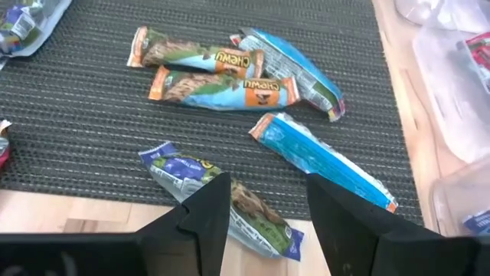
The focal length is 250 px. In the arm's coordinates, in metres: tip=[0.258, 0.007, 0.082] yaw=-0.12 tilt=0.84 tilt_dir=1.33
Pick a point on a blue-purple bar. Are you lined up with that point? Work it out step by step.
Blue-purple bar: pixel (256, 215)
Where the gripper would land, going straight down: (248, 213)
Gap right in the picture ≈ 0.005 m
Gap up in the picture ≈ -0.001 m
Picture right, in the arm's axes = (cos(yaw), sin(yaw)) = (cos(-0.12), sin(-0.12)) = (0.993, -0.120)
Picture up, in the arm's axes = (-sin(yaw), cos(yaw)) = (0.120, 0.993)
Move = gap right × picture right + gap up × picture up = 0.005 × (0.993, -0.120) + (-0.001) × (0.120, 0.993) = (0.005, -0.002) m
Goal = tip + move = (0.258, 0.007) + (0.005, -0.002) = (0.263, 0.005) m
Length of the move = √(0.005² + (-0.002)²) = 0.005 m
Lined up (within 0.02 m)? 0.005 < 0.02, so yes
